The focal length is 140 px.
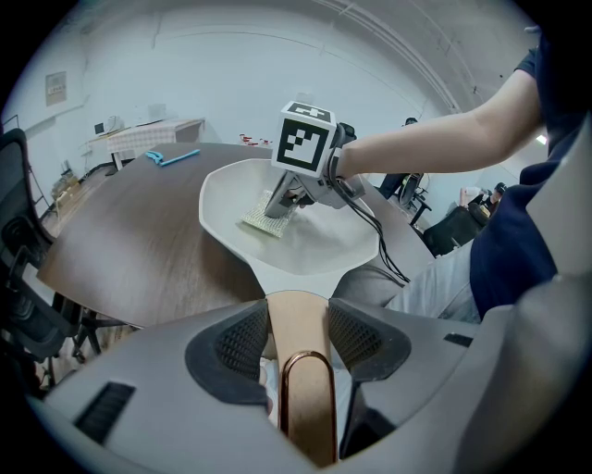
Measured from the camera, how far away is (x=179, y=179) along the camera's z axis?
0.333 metres

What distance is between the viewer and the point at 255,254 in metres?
0.230

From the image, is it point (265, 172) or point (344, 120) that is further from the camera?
point (344, 120)

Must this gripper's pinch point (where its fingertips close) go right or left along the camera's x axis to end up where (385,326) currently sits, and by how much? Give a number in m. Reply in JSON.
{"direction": "right", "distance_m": 0.031}

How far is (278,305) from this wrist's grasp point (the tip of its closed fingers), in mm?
25

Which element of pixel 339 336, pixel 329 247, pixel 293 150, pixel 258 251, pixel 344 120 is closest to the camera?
pixel 339 336

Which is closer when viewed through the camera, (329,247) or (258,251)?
(258,251)

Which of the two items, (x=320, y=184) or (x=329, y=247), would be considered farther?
(x=329, y=247)

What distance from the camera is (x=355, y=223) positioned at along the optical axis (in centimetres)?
27.5

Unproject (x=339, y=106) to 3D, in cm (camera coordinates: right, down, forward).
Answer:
(78.6, -232.0, 198.5)

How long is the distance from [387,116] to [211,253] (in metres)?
3.817

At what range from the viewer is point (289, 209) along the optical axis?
0.792 feet

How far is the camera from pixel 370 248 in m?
0.209

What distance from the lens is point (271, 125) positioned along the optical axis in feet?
6.602

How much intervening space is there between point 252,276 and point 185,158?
1.855 feet

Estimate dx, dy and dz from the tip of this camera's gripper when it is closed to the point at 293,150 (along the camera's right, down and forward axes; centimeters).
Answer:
(-1.2, -14.8, 3.6)

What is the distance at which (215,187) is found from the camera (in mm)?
215

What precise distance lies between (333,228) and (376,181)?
10.031 ft

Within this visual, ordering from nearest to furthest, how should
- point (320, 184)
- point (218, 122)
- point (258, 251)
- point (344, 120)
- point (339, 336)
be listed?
1. point (339, 336)
2. point (320, 184)
3. point (258, 251)
4. point (218, 122)
5. point (344, 120)

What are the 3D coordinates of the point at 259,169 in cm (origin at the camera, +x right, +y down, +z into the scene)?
(-8.7, -14.8, 30.4)

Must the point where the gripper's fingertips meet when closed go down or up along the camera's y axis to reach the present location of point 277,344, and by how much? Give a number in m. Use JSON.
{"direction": "down", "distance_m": 0.020}

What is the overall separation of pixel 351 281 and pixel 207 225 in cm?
24.7

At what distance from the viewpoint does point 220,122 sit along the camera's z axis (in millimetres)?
1791

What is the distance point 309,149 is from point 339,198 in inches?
3.71

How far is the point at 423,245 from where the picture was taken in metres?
0.412

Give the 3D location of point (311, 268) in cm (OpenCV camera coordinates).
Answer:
(2.5, 6.2, 23.9)

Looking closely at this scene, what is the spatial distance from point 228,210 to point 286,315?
221 millimetres
